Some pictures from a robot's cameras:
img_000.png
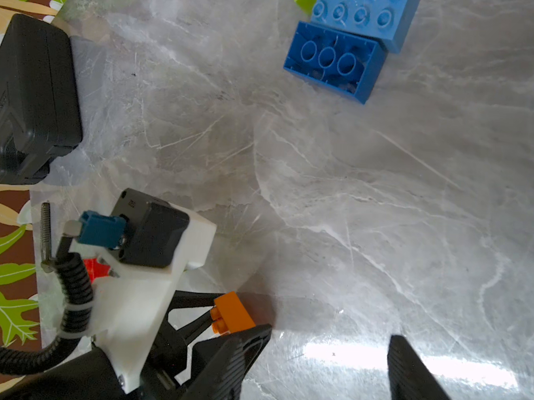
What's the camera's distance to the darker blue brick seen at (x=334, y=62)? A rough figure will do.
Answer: About 0.17 m
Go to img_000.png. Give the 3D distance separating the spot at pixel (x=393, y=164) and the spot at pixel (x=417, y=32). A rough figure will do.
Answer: About 0.08 m
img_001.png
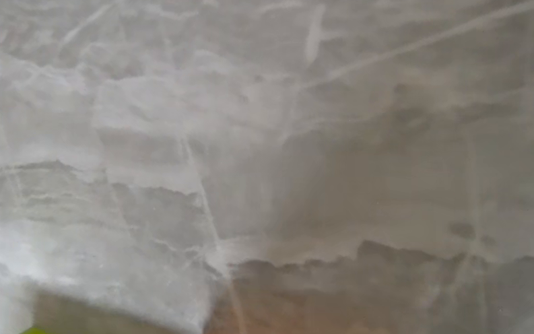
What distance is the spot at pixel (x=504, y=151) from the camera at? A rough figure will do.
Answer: About 0.09 m
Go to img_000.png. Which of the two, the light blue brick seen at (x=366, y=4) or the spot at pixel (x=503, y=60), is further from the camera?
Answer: The light blue brick seen at (x=366, y=4)
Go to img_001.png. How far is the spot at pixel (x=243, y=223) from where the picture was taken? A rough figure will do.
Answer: About 0.11 m
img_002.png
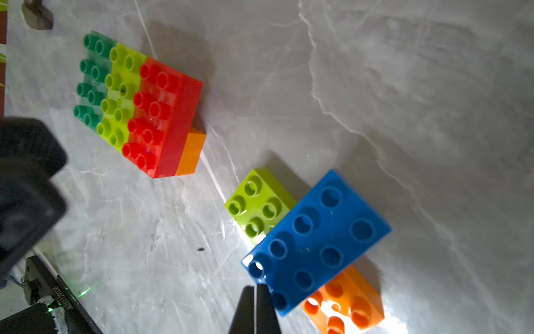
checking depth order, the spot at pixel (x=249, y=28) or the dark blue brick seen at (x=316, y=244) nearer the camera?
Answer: The dark blue brick seen at (x=316, y=244)
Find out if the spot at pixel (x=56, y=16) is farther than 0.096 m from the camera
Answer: Yes
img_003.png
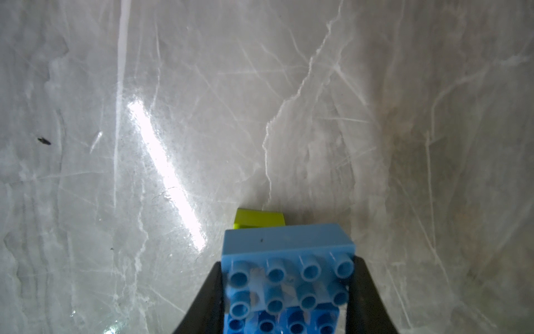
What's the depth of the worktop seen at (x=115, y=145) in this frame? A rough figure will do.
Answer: About 0.12 m
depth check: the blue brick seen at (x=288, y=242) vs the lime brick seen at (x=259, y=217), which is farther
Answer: The lime brick
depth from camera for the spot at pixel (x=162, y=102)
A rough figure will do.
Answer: About 0.11 m
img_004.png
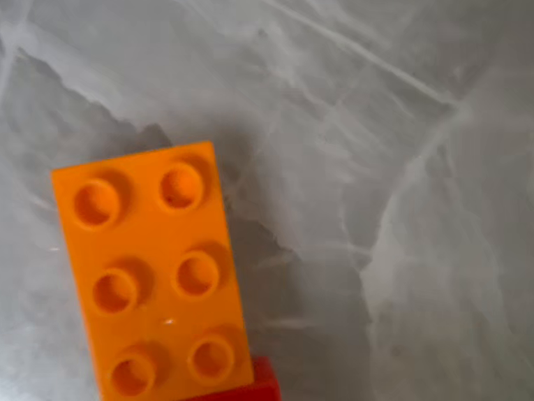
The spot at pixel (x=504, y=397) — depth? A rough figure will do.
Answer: About 0.12 m
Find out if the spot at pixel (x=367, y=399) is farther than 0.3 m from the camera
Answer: No
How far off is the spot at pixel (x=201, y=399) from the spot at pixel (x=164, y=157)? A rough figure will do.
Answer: About 0.05 m
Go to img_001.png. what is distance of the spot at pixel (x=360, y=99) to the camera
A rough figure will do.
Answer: About 0.10 m
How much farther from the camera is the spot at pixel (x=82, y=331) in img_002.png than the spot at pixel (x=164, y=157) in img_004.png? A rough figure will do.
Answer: 0.15 m
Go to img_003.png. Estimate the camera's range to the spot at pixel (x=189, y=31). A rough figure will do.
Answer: About 0.10 m
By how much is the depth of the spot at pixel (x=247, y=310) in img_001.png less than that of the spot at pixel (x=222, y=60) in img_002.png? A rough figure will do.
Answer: 0.04 m
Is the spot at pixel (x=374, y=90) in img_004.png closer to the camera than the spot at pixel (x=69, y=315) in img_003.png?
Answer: Yes
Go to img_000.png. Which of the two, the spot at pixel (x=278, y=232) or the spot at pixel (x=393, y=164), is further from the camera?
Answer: The spot at pixel (x=278, y=232)
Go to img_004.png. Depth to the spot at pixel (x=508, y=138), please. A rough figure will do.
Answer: About 0.12 m
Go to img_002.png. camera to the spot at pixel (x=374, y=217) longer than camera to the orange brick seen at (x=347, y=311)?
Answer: No
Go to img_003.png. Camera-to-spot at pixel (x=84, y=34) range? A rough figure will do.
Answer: About 0.10 m
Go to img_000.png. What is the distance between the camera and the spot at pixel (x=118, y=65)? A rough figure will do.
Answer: About 0.40 m
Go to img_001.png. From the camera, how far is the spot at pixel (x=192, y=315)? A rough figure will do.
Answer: About 0.11 m
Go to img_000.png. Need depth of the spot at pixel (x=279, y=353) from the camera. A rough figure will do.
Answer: About 0.23 m
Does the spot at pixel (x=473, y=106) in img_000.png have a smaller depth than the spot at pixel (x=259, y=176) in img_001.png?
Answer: No
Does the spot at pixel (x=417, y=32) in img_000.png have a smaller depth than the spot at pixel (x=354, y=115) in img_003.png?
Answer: No
